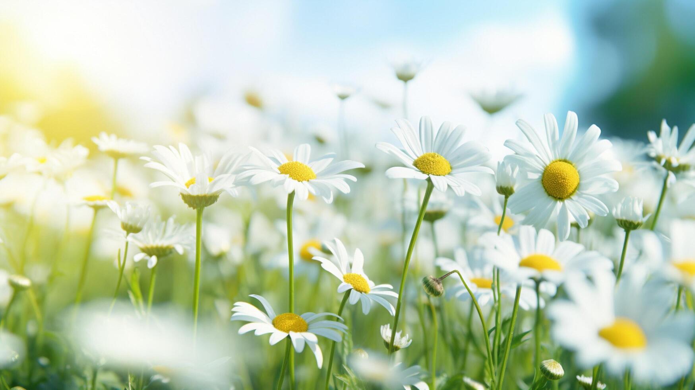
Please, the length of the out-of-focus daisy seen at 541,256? ~4.7 centimetres
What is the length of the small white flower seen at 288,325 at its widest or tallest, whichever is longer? ~4.3 centimetres
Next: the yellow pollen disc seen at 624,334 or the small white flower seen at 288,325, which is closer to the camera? The yellow pollen disc
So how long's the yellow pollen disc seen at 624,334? ~1.5 centimetres
